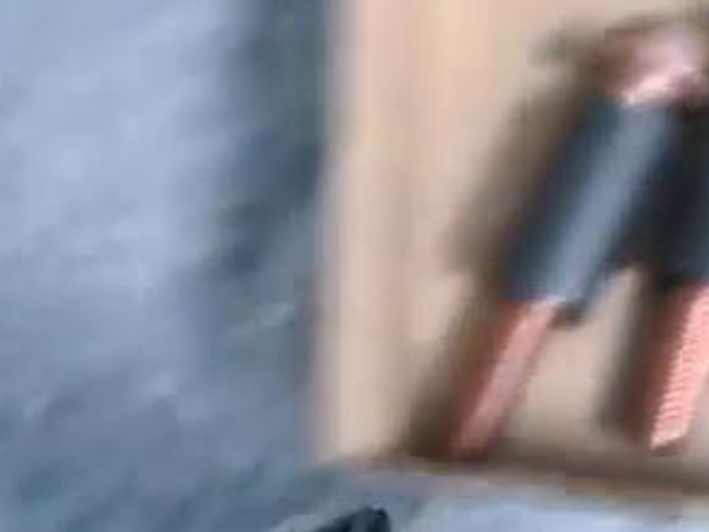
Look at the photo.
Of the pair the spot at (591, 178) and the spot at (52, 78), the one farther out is the spot at (52, 78).
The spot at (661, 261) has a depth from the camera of 17.2 cm.
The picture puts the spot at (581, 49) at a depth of 18.6 cm.
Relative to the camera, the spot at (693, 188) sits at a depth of 16.9 cm.
